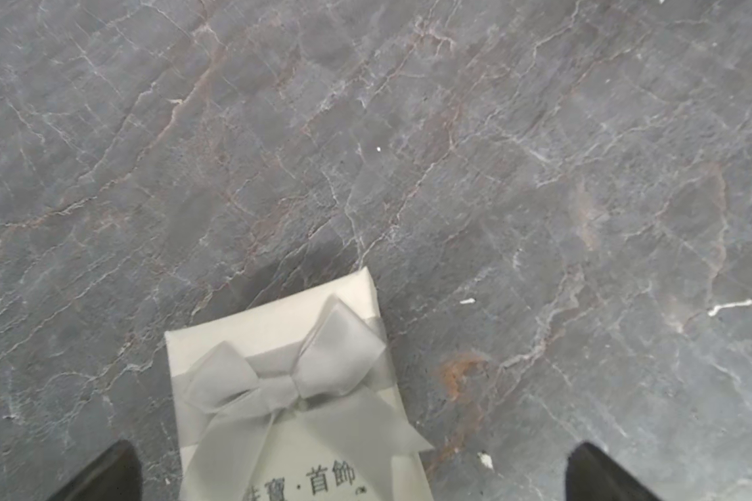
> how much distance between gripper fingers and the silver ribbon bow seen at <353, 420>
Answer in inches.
1.5 in
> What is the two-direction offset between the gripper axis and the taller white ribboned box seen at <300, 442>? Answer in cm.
1.7 cm left; 3.2 cm down
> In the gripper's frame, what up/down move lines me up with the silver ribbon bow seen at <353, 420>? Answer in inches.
1.0 in down
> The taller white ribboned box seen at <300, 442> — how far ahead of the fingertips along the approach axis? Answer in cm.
2.6 cm
